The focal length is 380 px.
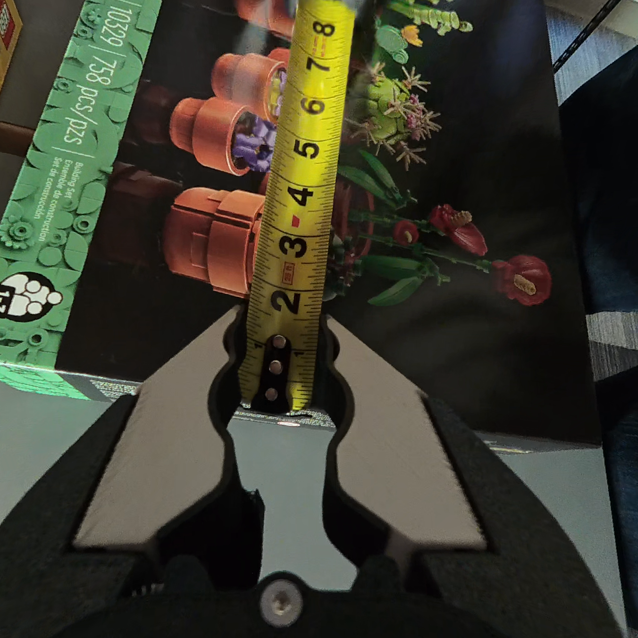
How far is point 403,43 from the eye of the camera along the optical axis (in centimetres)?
23.2

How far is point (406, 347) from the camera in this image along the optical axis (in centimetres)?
16.6

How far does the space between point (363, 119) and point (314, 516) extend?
7.86 inches

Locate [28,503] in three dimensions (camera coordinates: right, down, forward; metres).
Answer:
(-0.053, 0.033, 0.061)

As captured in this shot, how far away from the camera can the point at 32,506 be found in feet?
0.198

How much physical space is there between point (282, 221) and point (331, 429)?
0.107 metres

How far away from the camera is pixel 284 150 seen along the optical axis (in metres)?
0.170

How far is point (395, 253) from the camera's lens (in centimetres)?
18.2

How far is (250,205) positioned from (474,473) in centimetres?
13.6

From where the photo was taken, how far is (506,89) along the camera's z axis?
0.242 m

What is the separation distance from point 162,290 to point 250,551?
4.96 inches

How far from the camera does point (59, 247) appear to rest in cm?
13.7

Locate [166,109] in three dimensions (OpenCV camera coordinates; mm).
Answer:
(-69, -91, 173)

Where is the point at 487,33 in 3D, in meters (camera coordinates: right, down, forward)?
(0.097, -0.168, 0.256)

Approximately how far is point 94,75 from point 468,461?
8.13 inches

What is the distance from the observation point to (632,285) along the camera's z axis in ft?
1.047

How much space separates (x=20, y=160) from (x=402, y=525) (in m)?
0.256

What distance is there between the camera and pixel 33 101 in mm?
217
